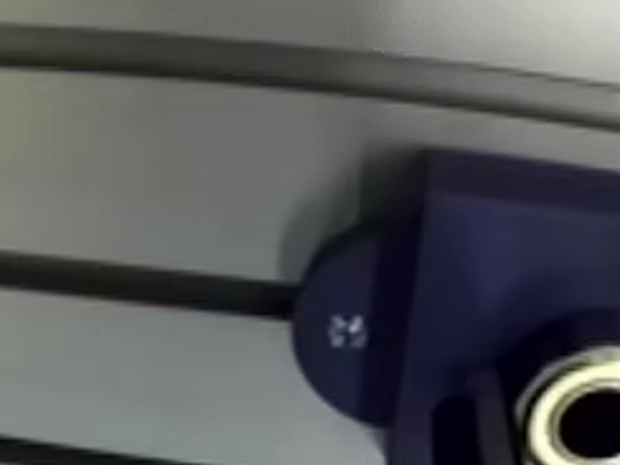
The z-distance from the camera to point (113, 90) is 18.9 centimetres.
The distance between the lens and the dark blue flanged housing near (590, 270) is 16.6 centimetres.
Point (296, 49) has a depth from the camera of 18.9 centimetres.
